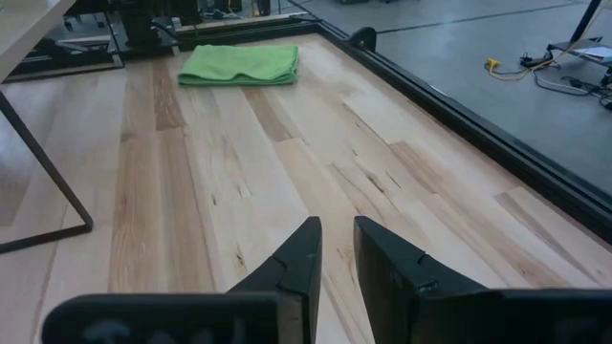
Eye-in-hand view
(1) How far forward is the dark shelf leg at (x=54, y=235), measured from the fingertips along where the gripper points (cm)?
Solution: About 14 centimeters, forward only.
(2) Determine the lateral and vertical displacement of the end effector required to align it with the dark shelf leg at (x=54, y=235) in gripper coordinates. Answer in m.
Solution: It's 0.24 meters to the left and 0.09 meters down in the gripper's frame.
